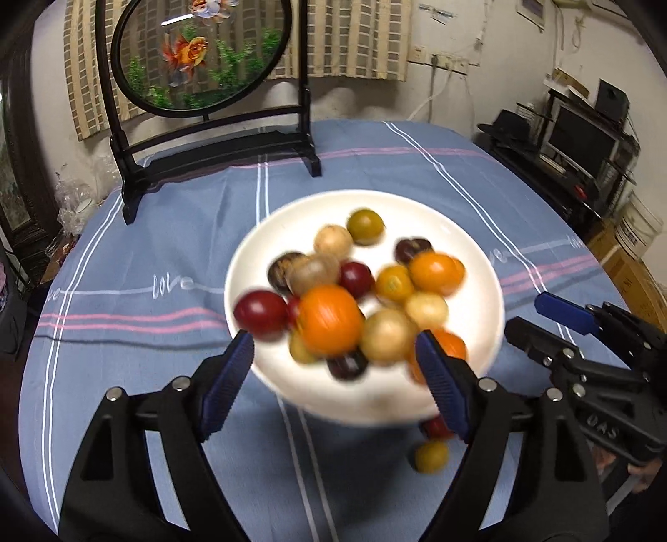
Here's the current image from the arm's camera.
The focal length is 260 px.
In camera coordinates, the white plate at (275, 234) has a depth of 26.9 cm.
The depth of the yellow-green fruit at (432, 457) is 12.7 cm.
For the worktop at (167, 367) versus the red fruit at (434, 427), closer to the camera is the red fruit.
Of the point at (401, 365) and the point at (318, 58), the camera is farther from the point at (318, 58).
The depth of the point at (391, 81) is 88.2 cm.
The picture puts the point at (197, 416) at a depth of 6.1 cm.
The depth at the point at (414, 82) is 89.5 cm.
